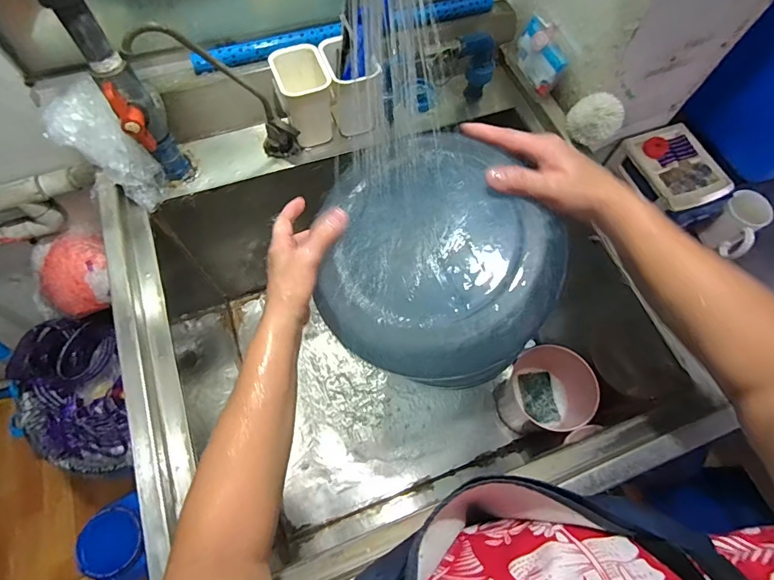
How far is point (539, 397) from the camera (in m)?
0.798
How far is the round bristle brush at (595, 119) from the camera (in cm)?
61.8
